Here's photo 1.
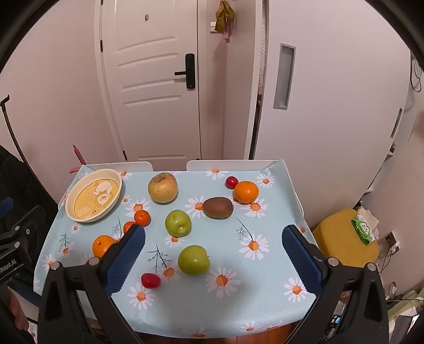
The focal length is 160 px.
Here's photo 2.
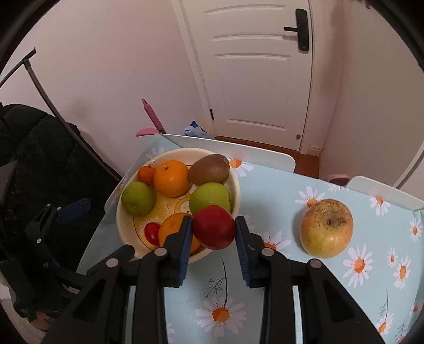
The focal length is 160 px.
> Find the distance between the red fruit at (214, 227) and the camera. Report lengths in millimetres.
The distance between the camera and the red fruit at (214, 227) comes out to 107 mm.
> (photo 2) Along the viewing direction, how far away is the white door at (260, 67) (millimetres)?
The white door at (260, 67) sits 789 mm from the camera.
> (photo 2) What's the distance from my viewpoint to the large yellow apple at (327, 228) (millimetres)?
The distance from the camera to the large yellow apple at (327, 228) is 134 mm.
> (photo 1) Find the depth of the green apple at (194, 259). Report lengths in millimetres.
From the look of it, the green apple at (194, 259) is 235 mm from the camera.
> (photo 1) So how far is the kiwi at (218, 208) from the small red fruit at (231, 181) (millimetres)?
A string stretched from the kiwi at (218, 208) to the small red fruit at (231, 181) would measure 96 mm.
